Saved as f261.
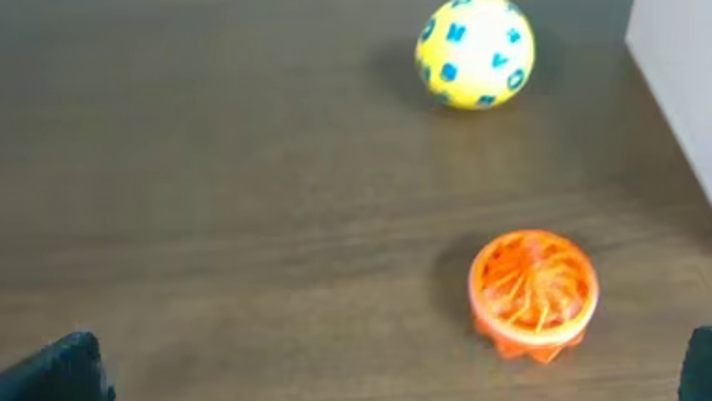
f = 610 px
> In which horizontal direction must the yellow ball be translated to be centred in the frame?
Left
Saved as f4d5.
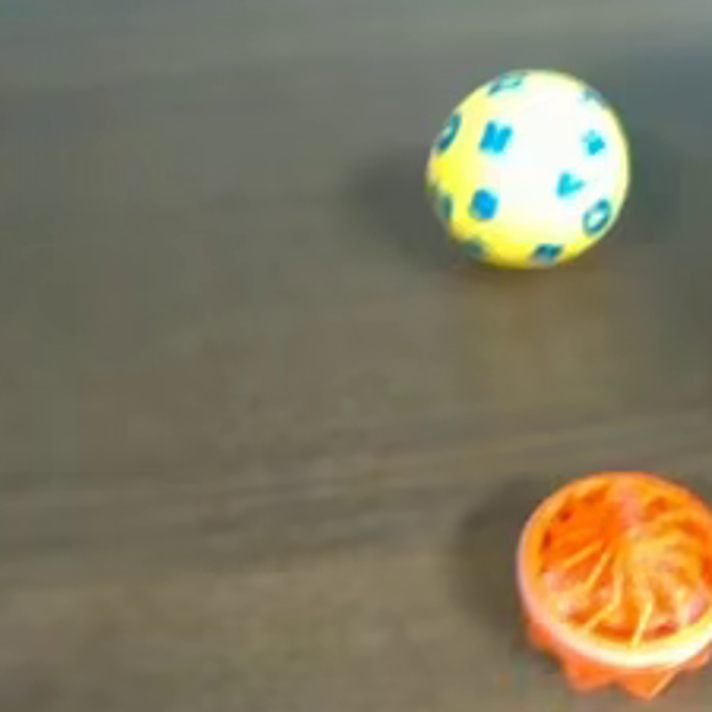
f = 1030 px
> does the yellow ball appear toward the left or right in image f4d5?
Right
